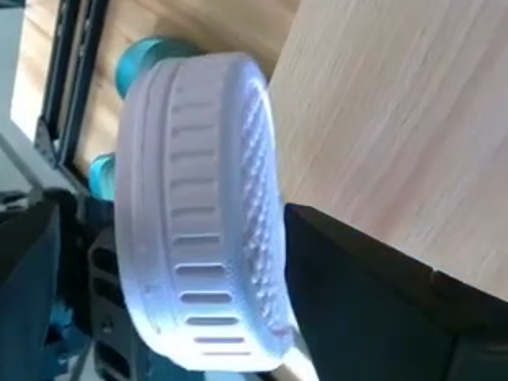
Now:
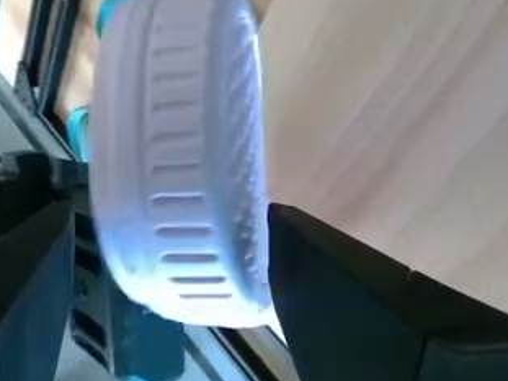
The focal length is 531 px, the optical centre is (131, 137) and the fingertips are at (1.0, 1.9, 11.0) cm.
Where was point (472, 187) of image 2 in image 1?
[495, 194]
